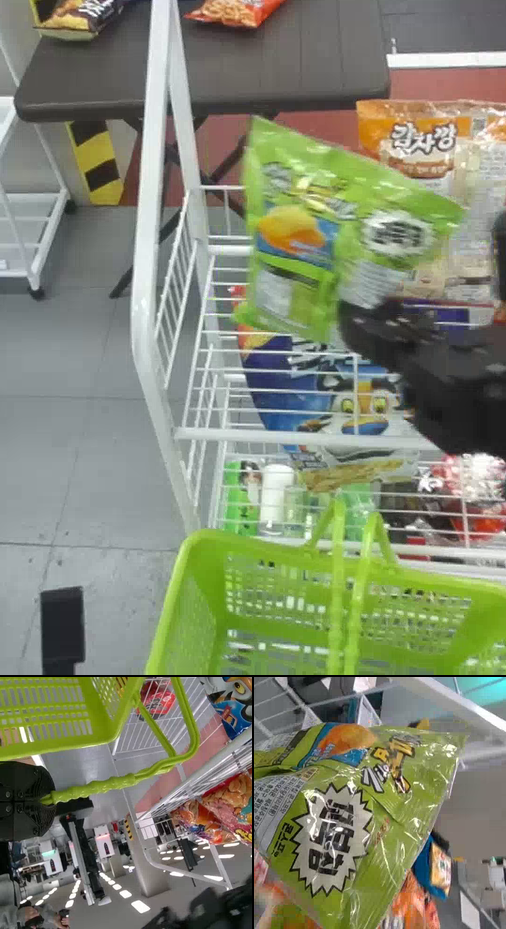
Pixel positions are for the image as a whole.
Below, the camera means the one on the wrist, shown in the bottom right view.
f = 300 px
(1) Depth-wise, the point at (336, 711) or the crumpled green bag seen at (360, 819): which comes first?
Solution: The crumpled green bag seen at (360, 819).
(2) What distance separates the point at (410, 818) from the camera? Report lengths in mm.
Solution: 139 millimeters.
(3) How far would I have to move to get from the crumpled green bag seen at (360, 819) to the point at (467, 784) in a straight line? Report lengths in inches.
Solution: 61.8 inches.
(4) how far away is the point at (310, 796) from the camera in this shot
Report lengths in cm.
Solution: 11.8 centimeters.
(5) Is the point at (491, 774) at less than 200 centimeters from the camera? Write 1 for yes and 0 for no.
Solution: 1
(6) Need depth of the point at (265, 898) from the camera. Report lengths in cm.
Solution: 29.4 centimeters.
